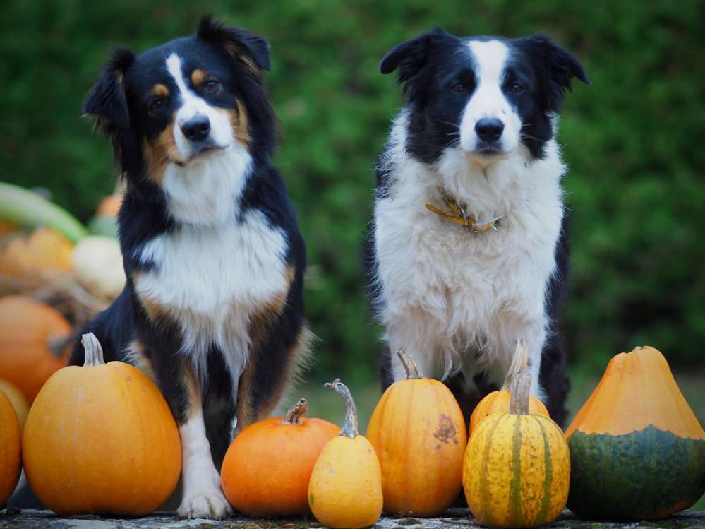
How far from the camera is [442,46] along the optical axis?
134 inches

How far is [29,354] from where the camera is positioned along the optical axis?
4.39 m

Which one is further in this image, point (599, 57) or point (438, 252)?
point (599, 57)

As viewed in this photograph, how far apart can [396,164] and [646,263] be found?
351 centimetres

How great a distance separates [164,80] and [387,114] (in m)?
3.49

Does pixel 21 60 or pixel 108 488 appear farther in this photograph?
pixel 21 60

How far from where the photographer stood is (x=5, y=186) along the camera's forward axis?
5.36 meters

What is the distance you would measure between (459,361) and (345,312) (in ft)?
10.1

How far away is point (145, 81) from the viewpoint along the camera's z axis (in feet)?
10.2

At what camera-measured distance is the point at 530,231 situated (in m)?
3.34

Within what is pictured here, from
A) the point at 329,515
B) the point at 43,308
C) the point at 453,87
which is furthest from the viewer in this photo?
the point at 43,308

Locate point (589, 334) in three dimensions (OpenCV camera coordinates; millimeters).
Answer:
(1798, 530, 6633)

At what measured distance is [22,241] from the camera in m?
4.99

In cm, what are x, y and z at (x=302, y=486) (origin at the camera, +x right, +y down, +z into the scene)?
(-17, 75, 296)

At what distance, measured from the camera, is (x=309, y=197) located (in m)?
6.63

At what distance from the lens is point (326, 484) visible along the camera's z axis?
2.70m

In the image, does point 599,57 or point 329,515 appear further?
point 599,57

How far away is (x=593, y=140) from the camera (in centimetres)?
630

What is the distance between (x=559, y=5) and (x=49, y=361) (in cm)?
432

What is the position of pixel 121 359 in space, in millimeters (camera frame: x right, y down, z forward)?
(-915, 377, 3457)

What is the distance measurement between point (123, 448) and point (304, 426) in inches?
24.3

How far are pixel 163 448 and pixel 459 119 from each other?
5.26 feet

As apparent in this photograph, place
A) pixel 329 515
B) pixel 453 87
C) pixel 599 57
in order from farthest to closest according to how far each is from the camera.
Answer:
pixel 599 57, pixel 453 87, pixel 329 515
